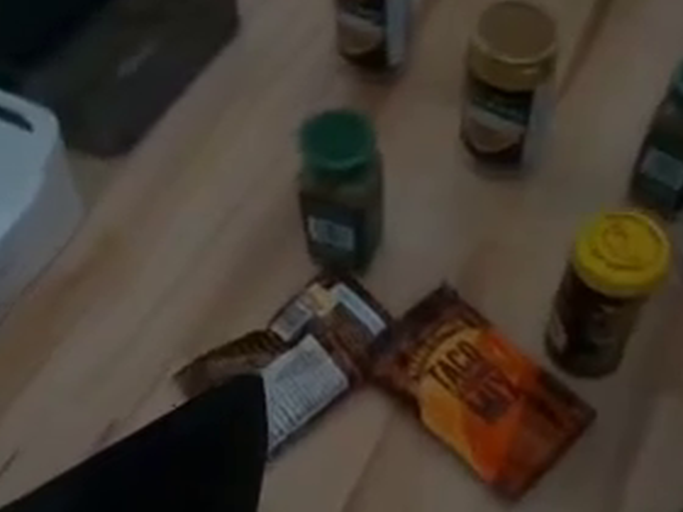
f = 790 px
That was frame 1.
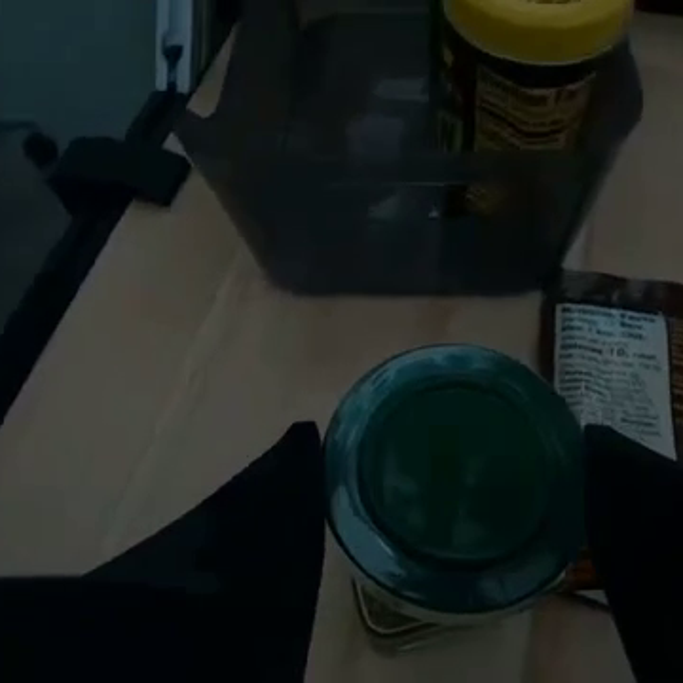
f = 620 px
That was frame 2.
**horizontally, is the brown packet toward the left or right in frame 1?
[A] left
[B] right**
[B]

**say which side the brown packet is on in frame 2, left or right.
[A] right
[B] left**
[A]

